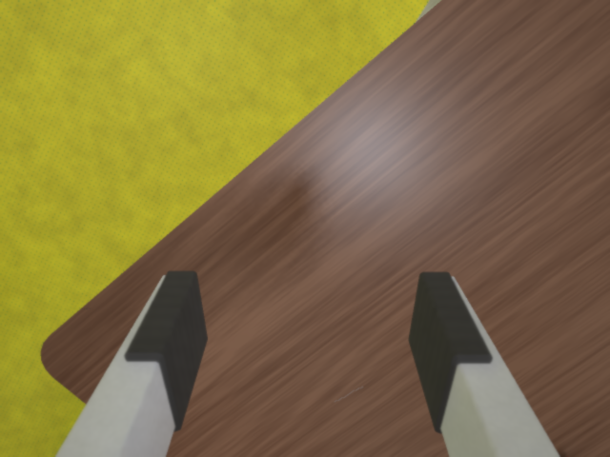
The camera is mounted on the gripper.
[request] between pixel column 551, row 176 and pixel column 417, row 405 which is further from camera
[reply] Pixel column 417, row 405
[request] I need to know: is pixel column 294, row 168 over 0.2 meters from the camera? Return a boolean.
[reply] False
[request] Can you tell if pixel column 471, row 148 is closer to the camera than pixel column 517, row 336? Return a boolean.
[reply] True
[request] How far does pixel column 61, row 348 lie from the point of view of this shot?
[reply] 0.186 meters
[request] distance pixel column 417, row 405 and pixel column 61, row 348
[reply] 0.175 meters
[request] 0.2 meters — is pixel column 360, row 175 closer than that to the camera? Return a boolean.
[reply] True
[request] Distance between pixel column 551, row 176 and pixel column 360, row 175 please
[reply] 0.085 meters
